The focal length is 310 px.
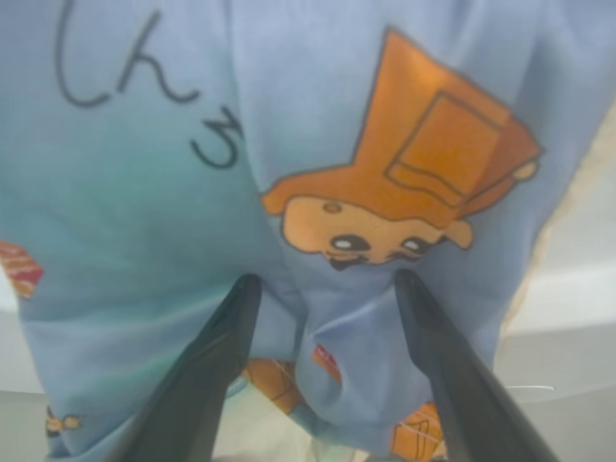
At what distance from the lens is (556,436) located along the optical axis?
0.318m

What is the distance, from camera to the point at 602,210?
10.2 centimetres

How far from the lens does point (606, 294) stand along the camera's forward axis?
119 millimetres

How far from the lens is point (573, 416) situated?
0.334 m

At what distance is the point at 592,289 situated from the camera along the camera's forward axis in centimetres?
12.0

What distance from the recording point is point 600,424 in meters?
0.330

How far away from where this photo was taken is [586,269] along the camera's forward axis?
0.391 feet

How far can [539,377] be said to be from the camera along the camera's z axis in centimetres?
25.4
